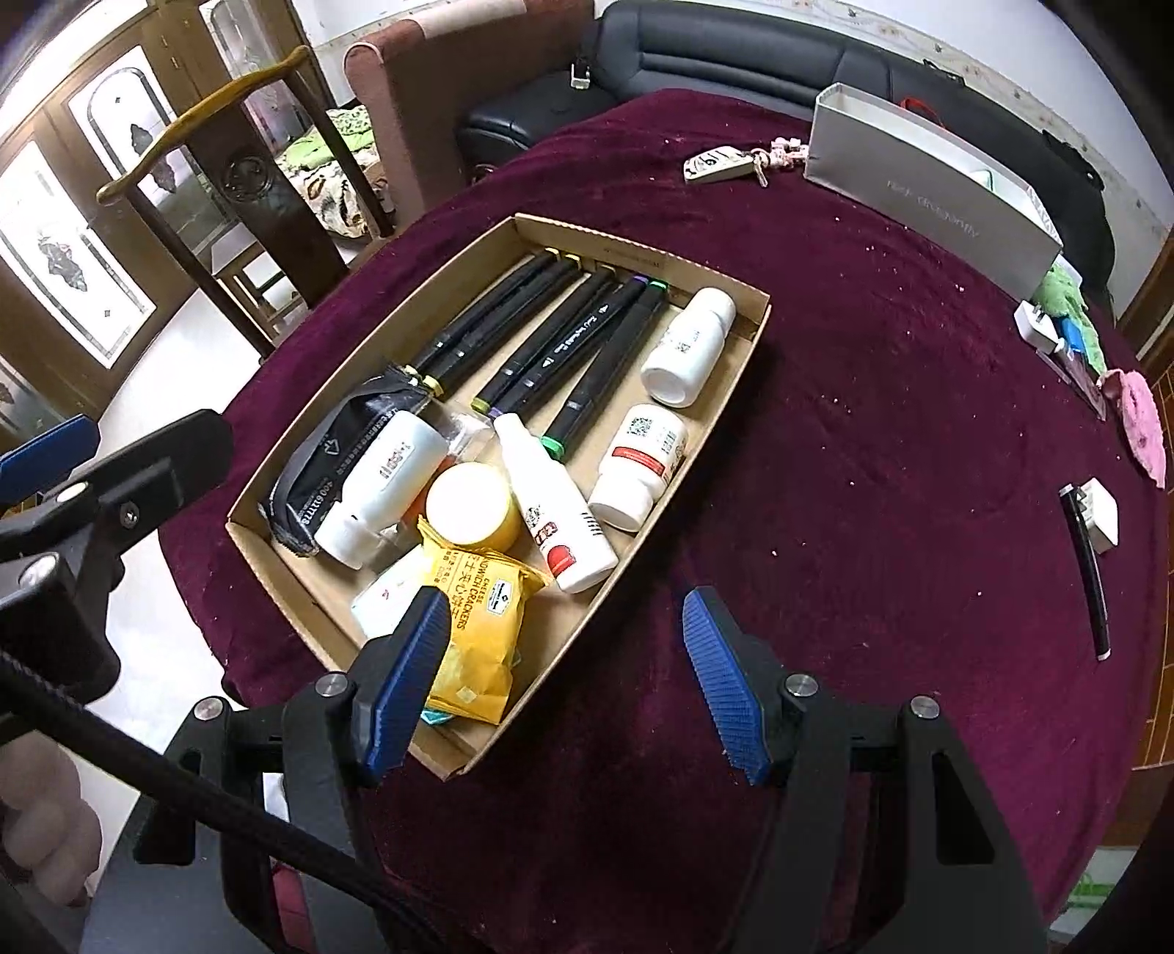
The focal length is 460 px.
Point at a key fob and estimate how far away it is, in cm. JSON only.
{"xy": [720, 164], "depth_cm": 34.6}
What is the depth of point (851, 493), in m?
0.223
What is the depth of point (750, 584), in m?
0.211
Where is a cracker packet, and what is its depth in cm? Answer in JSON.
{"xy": [478, 624], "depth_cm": 17.7}
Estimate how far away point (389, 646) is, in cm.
8.7
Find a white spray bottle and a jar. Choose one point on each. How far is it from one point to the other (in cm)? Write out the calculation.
White spray bottle: at (551, 507), depth ≈ 20.5 cm
Jar: at (470, 507), depth ≈ 20.2 cm
Gap in the image plane ≈ 3.6 cm
Depth gap = 20.5 − 20.2 = 0.3 cm
Straight-line distance = √(gap in the image plane² + depth gap²) = √(3.6² + 0.3²) = 3.6 cm
